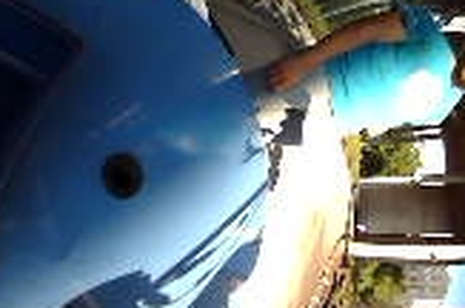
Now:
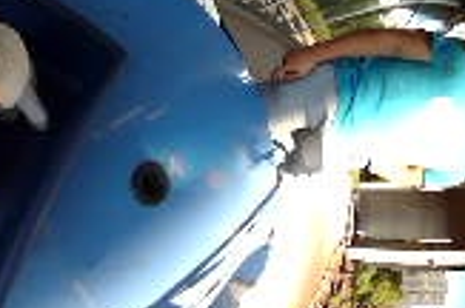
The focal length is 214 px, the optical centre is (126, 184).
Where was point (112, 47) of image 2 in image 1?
[71, 40]
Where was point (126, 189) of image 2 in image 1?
[97, 181]
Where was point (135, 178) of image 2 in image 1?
[106, 170]
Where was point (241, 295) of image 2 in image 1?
[231, 291]
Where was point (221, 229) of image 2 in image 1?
[203, 223]
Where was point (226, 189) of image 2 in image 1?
[208, 182]
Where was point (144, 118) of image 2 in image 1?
[113, 110]
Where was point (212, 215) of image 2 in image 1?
[192, 208]
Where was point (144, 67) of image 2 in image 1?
[115, 60]
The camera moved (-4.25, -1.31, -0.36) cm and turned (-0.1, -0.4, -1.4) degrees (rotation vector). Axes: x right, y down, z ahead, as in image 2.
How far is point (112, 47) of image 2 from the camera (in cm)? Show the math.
In image 1: (71, 40)
Lens distortion: too large to triangulate
Estimated depth ≈ 20.8 cm
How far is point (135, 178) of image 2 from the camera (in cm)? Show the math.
In image 1: (106, 170)
Lens distortion: small
Without the rotation = (106, 170) rotated by (0.1, 0.4, 1.4) degrees = (108, 169)
Shift in x = 108 − 135 = -27 px
Pixels from centre = 108 − 126 = -18 px
Depth = (focal length × move right − pixels from centre × move ahead) ÷ shift = (214 × (-4.25) − (-18) × (-0.36)) ÷ (-27) = (-909.5 − 6.48) ÷ (-27) = -915.98 ÷ (-27) = 33.9 cm
